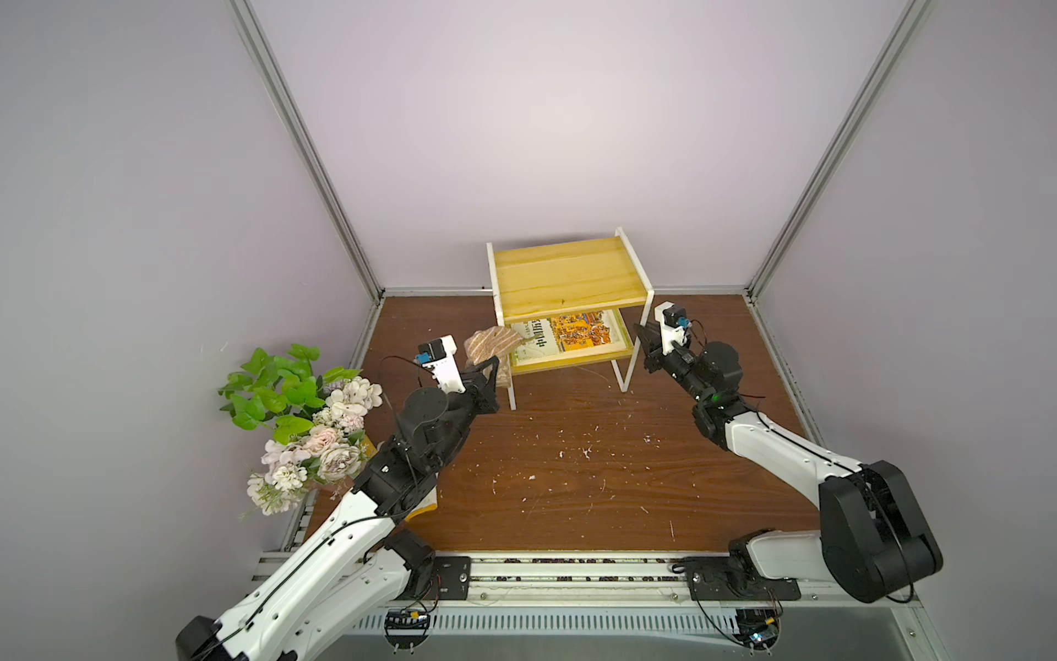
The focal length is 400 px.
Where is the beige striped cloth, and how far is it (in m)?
(483, 345), 0.678 m
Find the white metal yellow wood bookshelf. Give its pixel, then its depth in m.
(571, 303), 0.753 m
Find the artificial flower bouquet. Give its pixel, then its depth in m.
(316, 417), 0.642 m
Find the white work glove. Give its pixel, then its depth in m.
(429, 503), 0.839 m
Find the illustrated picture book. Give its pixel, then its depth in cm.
(595, 331), 91.6 cm
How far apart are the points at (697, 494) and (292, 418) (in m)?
0.784
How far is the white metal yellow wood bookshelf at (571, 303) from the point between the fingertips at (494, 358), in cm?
17.7
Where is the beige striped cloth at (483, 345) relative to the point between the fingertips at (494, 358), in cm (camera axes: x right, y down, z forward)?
-1.5, -2.6, -2.7
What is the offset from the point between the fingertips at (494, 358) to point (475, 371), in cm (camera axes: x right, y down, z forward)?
-2.2, 1.5, -6.6
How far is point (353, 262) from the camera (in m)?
1.141
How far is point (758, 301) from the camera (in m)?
1.261
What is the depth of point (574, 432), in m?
0.943
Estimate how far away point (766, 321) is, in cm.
121.9
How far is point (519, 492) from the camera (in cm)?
86.1
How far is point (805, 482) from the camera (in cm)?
49.1
